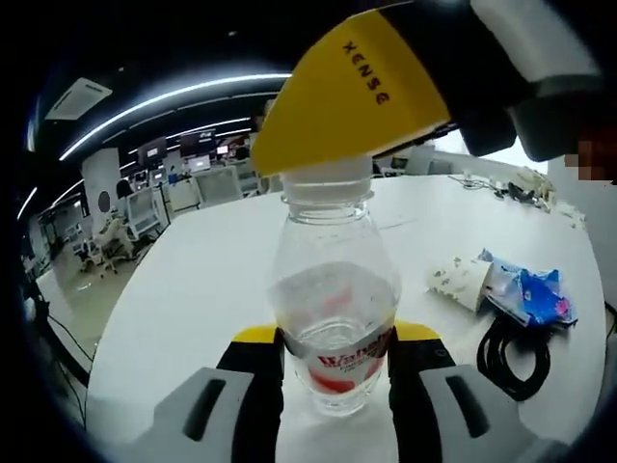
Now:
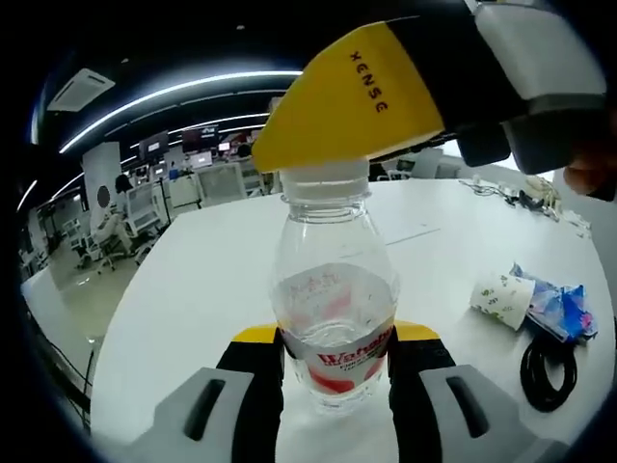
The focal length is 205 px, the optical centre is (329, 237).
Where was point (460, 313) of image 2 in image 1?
[418, 294]
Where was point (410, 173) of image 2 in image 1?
[404, 170]
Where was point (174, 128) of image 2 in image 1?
[172, 133]
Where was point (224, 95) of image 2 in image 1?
[219, 99]
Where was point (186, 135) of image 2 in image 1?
[184, 140]
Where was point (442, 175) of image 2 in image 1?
[435, 170]
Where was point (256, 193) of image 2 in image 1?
[253, 195]
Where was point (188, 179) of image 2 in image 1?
[187, 183]
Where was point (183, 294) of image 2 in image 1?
[179, 282]
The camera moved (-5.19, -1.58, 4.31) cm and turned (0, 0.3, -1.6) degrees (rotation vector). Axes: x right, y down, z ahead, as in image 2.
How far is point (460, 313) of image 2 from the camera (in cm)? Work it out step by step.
Same point in image 1: (418, 294)
Lens distortion: too large to triangulate
Depth by eye ≈ 21.5 cm
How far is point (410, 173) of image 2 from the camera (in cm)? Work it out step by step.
Same point in image 1: (404, 170)
Lens distortion: too large to triangulate
Depth by eye ≈ 225.7 cm
